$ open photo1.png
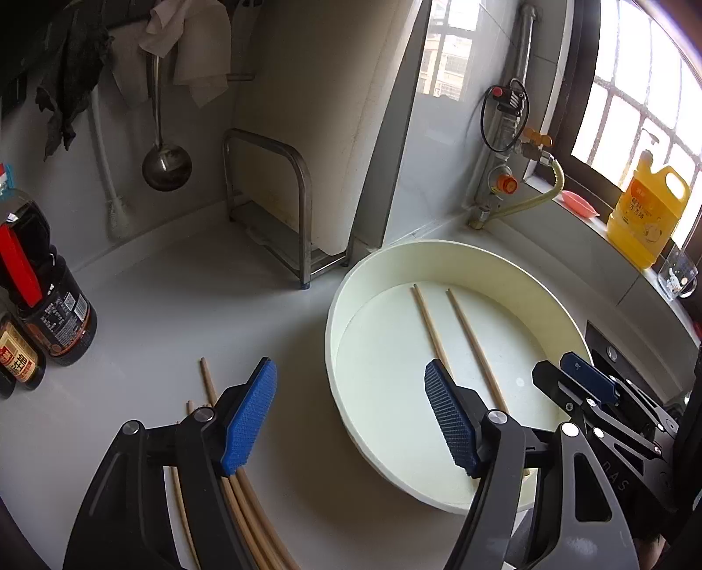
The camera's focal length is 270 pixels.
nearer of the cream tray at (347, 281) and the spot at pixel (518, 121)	the cream tray at (347, 281)
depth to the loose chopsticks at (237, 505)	15.0 centimeters
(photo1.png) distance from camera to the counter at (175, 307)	28.7 centimeters
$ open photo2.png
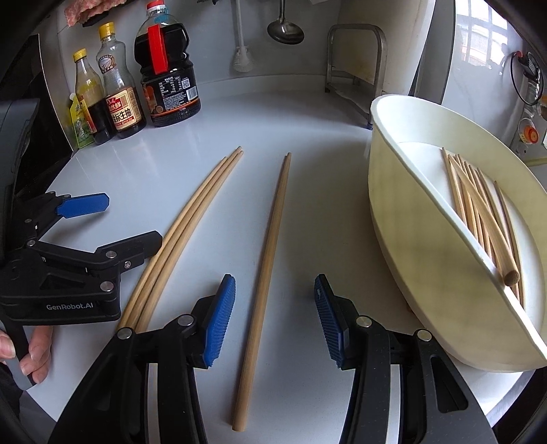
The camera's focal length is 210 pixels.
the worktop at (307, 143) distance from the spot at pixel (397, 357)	23.2 centimeters
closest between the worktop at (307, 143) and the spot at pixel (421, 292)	the spot at pixel (421, 292)
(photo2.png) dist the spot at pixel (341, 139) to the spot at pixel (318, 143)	3.7 centimeters
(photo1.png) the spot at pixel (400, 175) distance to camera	28.1 centimeters
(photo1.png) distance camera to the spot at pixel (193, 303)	29.5 centimeters
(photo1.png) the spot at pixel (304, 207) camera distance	25.6 centimeters
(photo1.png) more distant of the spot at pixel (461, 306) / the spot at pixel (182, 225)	the spot at pixel (182, 225)
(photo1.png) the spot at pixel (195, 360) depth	24.3 centimeters
